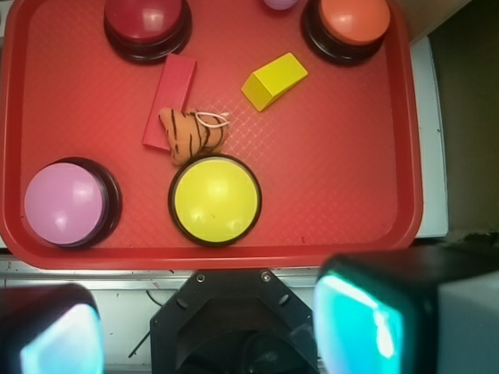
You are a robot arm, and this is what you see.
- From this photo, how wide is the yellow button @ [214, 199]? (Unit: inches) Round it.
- Around 3 in
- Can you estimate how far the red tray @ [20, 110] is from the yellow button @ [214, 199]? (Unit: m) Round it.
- Around 0.22 m
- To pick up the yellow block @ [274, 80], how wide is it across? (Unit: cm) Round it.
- Around 3 cm
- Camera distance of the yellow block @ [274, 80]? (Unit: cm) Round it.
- Around 27 cm
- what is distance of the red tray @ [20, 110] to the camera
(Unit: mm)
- Around 287 mm
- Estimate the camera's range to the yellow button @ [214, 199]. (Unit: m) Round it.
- Around 0.25 m
